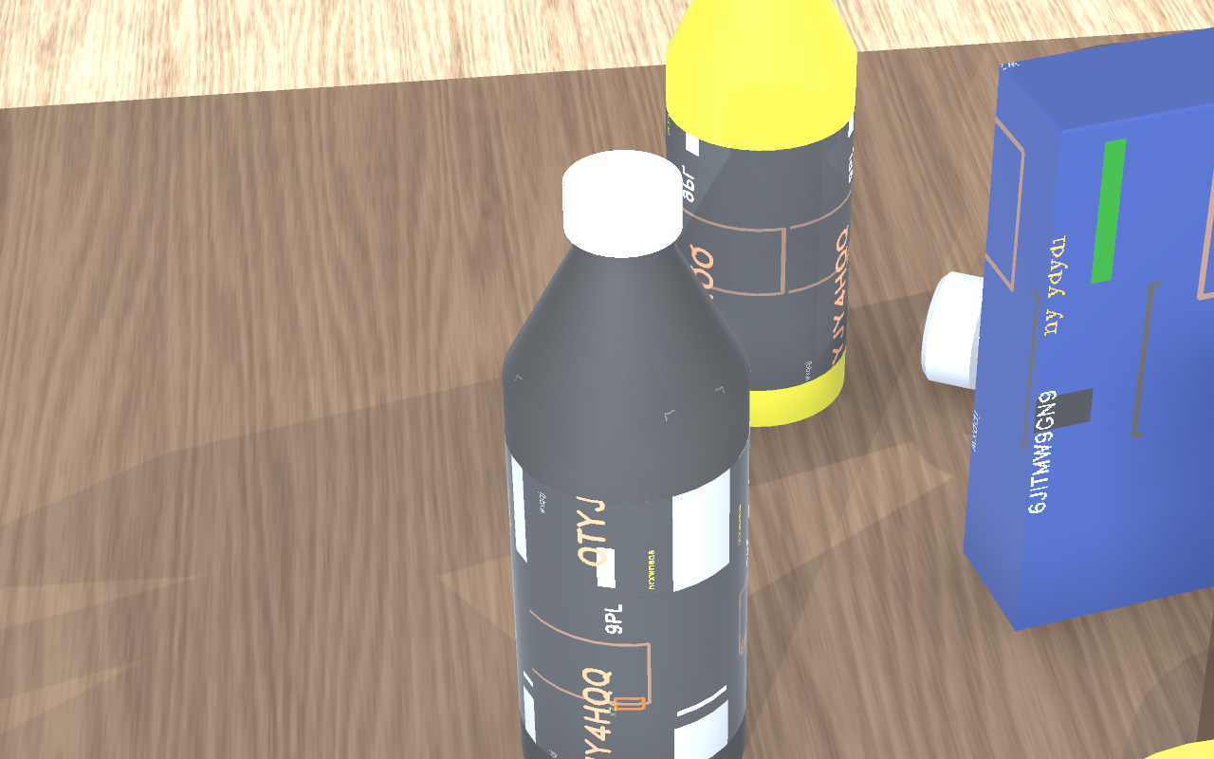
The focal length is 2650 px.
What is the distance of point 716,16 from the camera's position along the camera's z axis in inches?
32.25

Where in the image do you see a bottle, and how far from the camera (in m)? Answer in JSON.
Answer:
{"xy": [628, 486], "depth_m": 0.675}

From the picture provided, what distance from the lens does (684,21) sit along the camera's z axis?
835 millimetres

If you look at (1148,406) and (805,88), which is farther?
(805,88)

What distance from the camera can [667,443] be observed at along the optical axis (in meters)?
0.669

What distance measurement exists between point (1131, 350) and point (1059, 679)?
105mm

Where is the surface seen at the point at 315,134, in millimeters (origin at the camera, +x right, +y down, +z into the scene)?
(-116, -98, 1055)

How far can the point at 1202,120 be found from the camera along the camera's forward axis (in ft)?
2.334

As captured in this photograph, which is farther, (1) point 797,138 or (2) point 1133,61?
(1) point 797,138

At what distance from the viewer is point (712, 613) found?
71.1 centimetres

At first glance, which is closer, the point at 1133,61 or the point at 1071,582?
the point at 1133,61

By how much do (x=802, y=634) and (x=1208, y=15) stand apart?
205.5 centimetres

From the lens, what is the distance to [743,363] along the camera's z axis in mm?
688

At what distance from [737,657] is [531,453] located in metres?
0.094

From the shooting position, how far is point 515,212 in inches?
39.56

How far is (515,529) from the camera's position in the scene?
2.330ft

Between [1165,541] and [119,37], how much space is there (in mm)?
2093

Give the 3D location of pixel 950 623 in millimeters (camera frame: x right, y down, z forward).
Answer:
(105, 75, 808)
